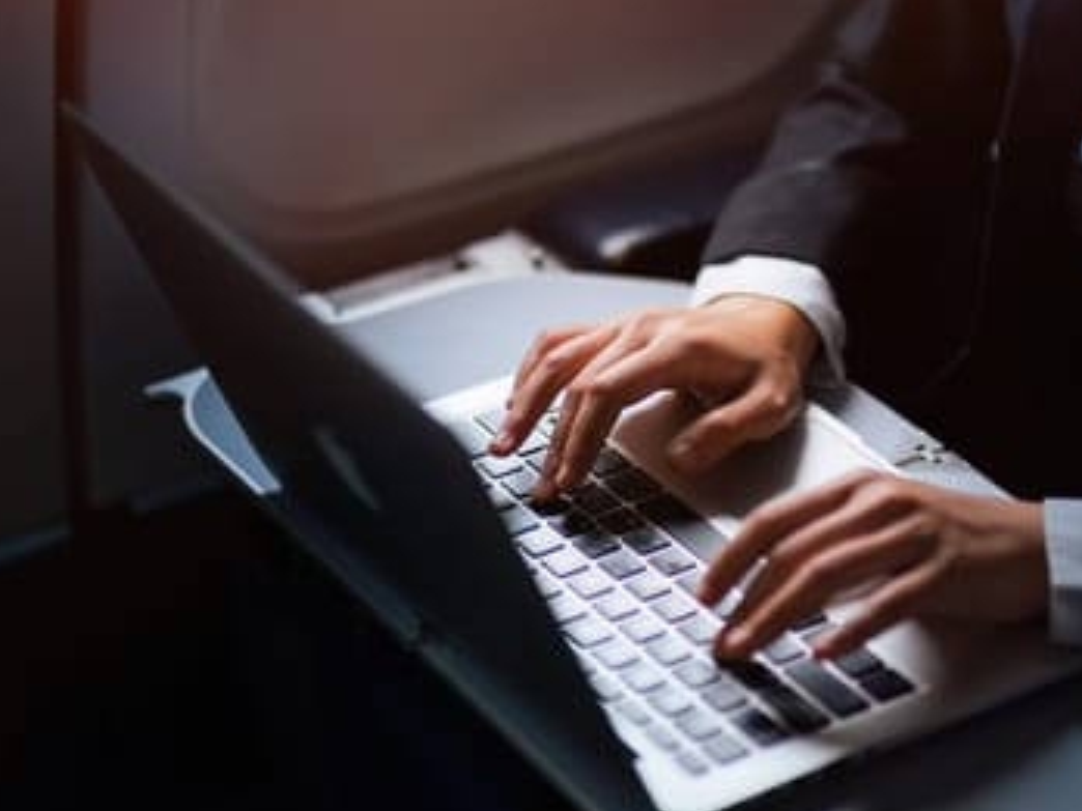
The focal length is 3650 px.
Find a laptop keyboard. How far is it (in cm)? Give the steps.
Location: (657, 616)
Edges: (474, 421), (813, 731)
Size in pixels = √((813 - 474)² + (731 - 421)²) = 459 px
True size ≈ 20.1 cm
Depth = focal length · true size / size in pixels = 3650 · 20.1 / 459 = 159.8 cm
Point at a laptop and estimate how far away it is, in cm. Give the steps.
Location: (579, 554)
Edges: (66, 116), (906, 741)
Size in pixels = √((906 - 66)² + (741 - 116)²) = 1047 px
True size ≈ 44.8 cm
Depth = focal length · true size / size in pixels = 3650 · 44.8 / 1047 = 156.2 cm
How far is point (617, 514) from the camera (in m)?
1.687
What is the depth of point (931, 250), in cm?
203.4
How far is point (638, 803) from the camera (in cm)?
150.7
